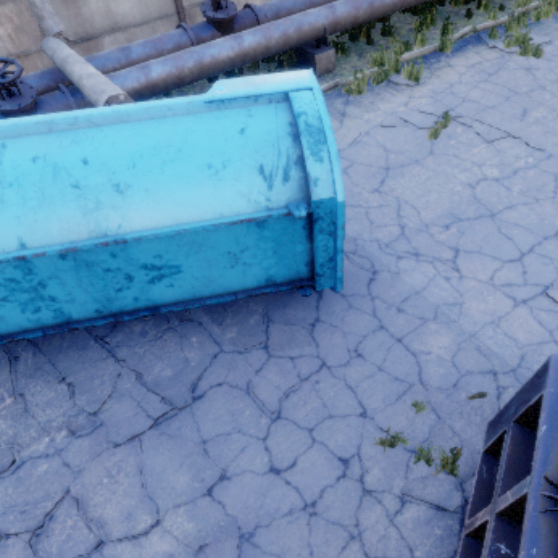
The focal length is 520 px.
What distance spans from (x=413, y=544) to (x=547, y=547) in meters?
2.40

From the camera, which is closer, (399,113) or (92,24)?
(399,113)

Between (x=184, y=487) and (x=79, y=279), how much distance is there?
265cm

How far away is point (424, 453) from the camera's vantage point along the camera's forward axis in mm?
5578

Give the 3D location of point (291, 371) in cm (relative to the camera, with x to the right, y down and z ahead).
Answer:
(19, 125, 676)

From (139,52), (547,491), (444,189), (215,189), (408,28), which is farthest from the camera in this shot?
(408,28)

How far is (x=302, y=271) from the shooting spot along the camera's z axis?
681 centimetres

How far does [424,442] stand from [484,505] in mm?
1464

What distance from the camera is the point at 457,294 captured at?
7.39 meters

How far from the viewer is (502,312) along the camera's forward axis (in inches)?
278

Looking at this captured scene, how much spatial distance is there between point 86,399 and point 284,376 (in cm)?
250

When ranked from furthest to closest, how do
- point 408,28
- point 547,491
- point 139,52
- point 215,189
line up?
point 408,28
point 139,52
point 215,189
point 547,491

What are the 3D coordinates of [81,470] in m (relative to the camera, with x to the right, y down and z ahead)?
(-2.25, 2.24, 6.13)

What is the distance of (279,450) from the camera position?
5.99 metres

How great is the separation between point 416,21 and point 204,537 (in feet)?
42.8

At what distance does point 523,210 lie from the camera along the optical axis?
28.0 ft

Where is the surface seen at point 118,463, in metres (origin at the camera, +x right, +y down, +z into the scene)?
(-1.82, 2.17, 6.09)

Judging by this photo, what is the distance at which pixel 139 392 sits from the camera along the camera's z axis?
6691 millimetres

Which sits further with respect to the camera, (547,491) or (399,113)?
(399,113)

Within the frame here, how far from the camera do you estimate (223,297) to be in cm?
686

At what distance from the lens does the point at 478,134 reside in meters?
10.2

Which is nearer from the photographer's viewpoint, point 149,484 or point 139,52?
point 149,484

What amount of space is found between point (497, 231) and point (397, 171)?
227 centimetres
